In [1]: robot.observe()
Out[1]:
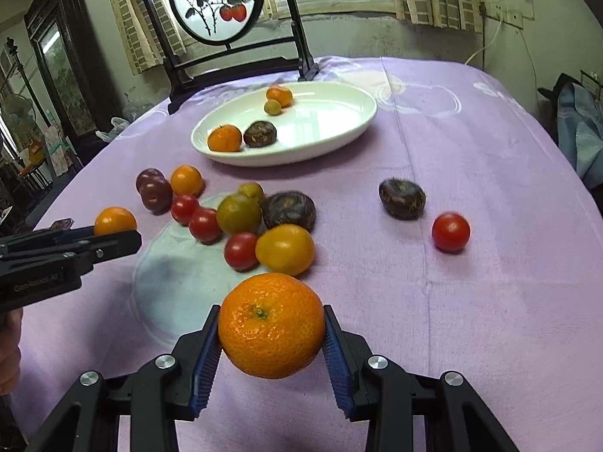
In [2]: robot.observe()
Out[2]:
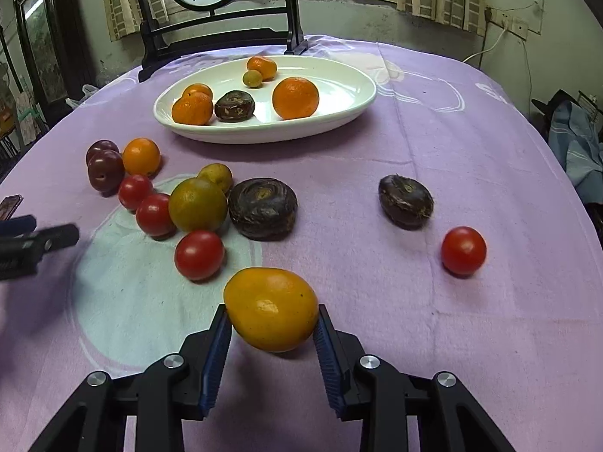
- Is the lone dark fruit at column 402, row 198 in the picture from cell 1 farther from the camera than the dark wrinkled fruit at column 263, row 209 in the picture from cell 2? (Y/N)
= Y.
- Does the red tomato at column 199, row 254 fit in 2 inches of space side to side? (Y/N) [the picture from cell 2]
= Y.
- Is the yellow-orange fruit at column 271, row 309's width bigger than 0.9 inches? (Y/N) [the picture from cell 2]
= Y.
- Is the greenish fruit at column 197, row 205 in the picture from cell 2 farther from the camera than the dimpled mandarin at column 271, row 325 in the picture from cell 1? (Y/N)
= Y.
